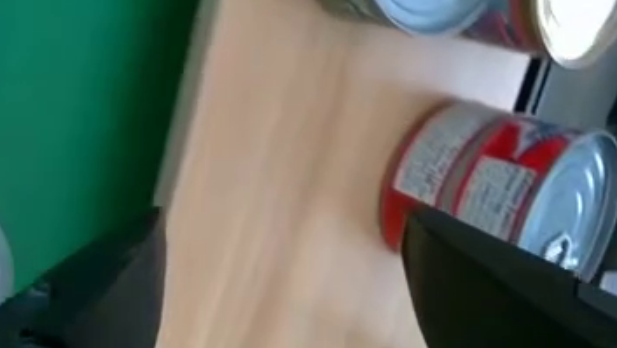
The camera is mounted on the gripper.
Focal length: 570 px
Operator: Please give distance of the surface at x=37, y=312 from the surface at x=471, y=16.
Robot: 18.9 cm
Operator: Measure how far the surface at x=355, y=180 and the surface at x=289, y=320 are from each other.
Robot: 6.7 cm
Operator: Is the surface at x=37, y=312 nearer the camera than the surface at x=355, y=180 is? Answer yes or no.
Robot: yes
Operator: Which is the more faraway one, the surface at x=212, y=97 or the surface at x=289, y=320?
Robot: the surface at x=289, y=320
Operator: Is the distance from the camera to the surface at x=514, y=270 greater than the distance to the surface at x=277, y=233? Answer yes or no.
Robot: no
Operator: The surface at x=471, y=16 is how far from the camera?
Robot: 21.3 cm
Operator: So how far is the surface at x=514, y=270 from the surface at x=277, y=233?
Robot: 15.7 cm
